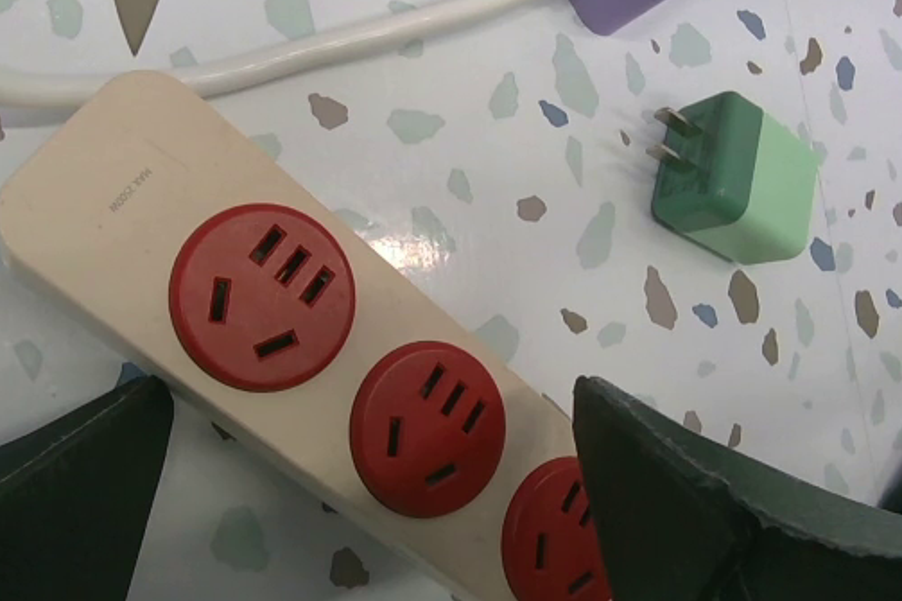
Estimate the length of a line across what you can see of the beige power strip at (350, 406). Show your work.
True size ≈ 4.5 cm
Edges: (296, 475), (432, 303)
Apparent size = √((432 - 296)² + (475 - 303)²) = 219 px
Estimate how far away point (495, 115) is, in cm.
20.2
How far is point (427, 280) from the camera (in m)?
0.186
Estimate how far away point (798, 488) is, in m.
0.086
